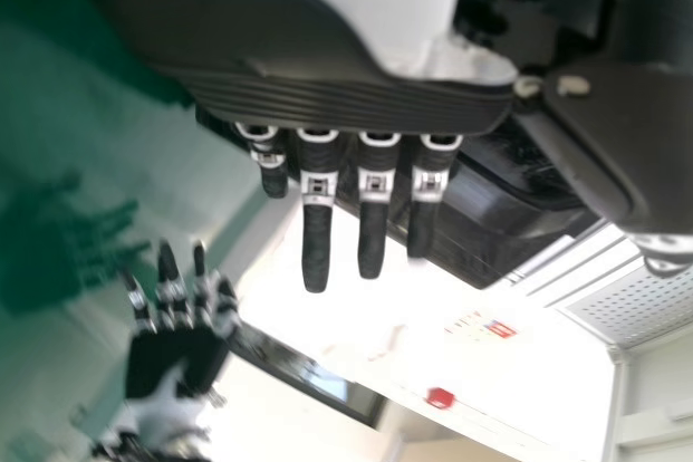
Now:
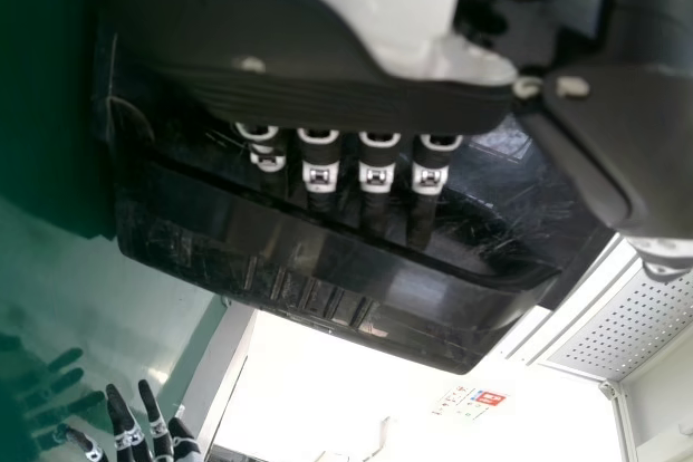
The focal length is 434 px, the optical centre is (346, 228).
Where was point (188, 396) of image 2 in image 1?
[223, 265]
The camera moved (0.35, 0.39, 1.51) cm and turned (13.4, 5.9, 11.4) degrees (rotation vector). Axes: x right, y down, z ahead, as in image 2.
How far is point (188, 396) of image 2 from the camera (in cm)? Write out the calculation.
In image 1: (223, 265)
Lens distortion: too large to triangulate
Depth by eye ≈ 46.3 cm
